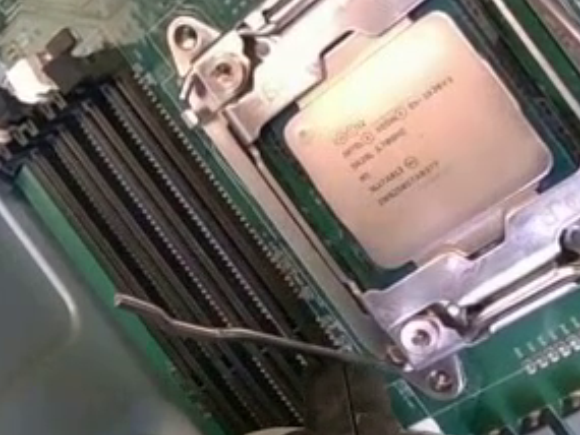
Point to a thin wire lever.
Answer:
(235, 334)

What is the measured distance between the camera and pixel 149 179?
18.6cm

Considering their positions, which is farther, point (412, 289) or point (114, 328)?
point (114, 328)

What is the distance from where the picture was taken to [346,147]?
0.540ft

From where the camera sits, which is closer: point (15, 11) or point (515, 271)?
point (515, 271)

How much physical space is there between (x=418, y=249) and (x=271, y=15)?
57mm

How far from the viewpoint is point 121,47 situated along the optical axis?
0.184m

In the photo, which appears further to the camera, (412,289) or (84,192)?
(84,192)

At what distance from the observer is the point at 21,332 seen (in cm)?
18.5

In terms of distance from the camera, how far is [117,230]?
19.7 cm

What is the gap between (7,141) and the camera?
18.5 cm

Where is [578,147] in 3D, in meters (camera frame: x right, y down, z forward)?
(0.055, -0.013, 0.153)

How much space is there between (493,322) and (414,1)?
0.068m

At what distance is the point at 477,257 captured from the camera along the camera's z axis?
0.538ft

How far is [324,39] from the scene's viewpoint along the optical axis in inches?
6.31

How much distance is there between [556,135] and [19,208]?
0.130 m

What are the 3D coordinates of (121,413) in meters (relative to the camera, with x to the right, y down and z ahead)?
(-0.041, 0.048, 0.197)

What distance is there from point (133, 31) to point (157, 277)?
0.193ft
